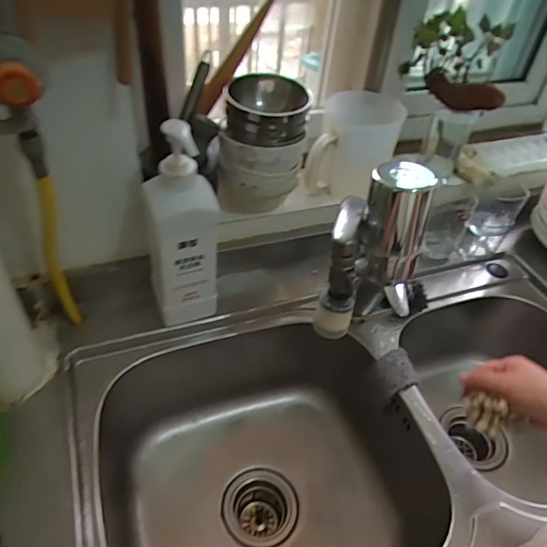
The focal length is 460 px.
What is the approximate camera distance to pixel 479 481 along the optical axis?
549mm

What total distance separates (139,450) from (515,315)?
647mm

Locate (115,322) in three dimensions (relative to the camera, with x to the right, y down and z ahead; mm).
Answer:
(-236, 74, 693)

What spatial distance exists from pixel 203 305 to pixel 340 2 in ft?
4.470

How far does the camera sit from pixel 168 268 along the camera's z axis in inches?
23.37

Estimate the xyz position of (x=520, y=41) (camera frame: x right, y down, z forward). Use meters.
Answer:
(0.403, -0.378, 0.753)

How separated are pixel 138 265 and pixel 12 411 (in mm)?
248

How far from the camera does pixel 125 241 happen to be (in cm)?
66.3

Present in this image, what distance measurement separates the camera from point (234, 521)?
0.673 metres

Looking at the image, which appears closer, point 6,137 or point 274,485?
point 6,137

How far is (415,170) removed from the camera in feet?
1.448

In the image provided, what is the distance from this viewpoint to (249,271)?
0.760 m

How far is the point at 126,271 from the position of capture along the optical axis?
2.253ft

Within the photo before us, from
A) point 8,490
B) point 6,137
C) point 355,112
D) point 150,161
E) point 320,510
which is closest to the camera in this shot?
point 6,137

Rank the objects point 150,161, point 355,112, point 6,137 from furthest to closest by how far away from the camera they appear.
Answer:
1. point 355,112
2. point 150,161
3. point 6,137

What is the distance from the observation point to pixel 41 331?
25.39 inches

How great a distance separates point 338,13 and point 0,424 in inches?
67.84

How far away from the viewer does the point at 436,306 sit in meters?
0.748

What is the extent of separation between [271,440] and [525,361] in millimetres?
413

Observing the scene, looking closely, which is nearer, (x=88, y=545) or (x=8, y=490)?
(x=88, y=545)

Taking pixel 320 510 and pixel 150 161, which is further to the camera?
pixel 320 510

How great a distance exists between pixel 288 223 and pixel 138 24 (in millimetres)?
344

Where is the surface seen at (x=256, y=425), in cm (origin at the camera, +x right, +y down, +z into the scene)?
(-2.9, 25.2, 76.8)
